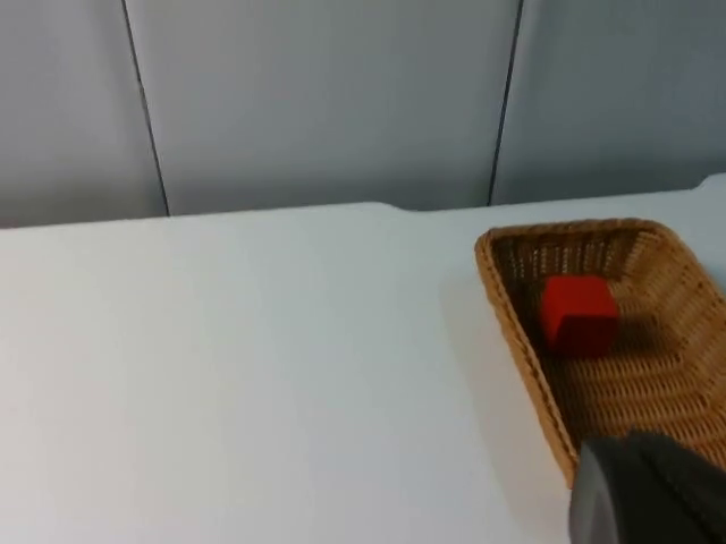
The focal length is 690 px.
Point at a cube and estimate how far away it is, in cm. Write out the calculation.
Position in the image: (579, 315)
Opposite edges: (580, 275), (580, 356)
Apparent size = 356 − 275 = 81 px
Real size ≈ 7.1 cm
Depth = focal length × real size ÷ apparent size = 690 × 7.1 ÷ 81 = 60.5 cm
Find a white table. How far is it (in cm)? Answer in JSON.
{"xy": [226, 374], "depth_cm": 61.0}
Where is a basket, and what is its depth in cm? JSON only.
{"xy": [647, 391], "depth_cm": 59.1}
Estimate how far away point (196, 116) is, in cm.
76.4
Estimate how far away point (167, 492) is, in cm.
51.8
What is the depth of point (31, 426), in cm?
56.6
